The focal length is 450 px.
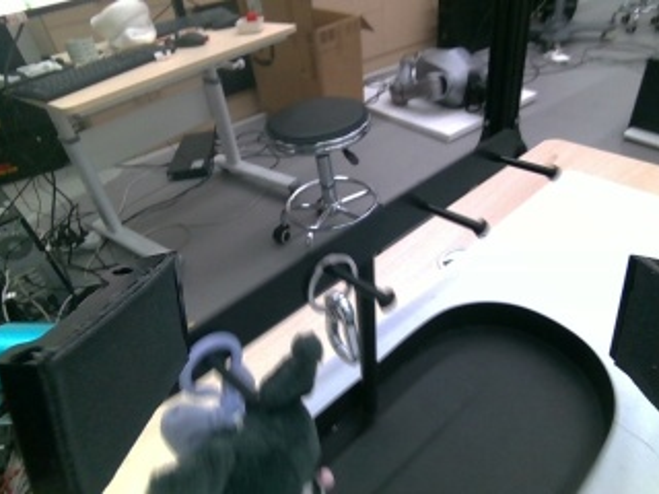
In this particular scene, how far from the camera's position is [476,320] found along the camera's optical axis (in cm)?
38.7

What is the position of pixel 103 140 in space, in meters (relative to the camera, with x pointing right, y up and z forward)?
(-0.763, 0.360, 1.556)

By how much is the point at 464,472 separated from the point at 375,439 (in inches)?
2.57

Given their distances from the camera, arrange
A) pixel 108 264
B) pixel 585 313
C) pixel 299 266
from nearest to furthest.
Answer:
1. pixel 299 266
2. pixel 585 313
3. pixel 108 264

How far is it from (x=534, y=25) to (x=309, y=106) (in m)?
2.59

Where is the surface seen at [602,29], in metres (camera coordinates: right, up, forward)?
(1.965, 1.565, 3.086)

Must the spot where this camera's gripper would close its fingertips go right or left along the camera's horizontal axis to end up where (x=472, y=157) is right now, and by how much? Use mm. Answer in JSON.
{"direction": "right", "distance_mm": 67}

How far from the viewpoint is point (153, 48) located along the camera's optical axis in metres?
1.34

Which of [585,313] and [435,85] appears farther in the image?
[435,85]

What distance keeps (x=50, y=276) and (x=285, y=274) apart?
1.50 m

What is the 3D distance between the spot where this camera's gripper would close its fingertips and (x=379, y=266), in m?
0.39

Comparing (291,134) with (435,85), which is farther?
(435,85)

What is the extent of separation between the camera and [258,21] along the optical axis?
147.9 cm

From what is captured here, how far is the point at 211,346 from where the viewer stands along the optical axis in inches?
6.87

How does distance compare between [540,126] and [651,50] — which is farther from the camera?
[651,50]

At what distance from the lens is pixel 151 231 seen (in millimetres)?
1784

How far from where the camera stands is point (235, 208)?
1843 millimetres

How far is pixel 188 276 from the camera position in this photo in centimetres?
153.7

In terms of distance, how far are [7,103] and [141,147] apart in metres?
0.92

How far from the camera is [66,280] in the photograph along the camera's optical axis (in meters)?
1.46

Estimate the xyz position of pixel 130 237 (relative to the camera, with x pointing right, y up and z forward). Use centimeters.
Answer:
(-70.8, 3.3, 163.7)

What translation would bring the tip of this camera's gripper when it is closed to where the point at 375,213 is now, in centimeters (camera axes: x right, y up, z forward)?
(0.7, 2.4, 10.6)

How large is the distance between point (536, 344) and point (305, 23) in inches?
75.28

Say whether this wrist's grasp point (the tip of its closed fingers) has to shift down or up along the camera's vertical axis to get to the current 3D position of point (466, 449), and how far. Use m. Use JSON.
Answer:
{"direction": "down", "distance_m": 0.136}

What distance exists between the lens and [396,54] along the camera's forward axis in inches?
116.68

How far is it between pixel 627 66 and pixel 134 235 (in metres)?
2.92

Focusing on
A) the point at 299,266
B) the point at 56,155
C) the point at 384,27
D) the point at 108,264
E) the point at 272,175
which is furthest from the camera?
the point at 384,27
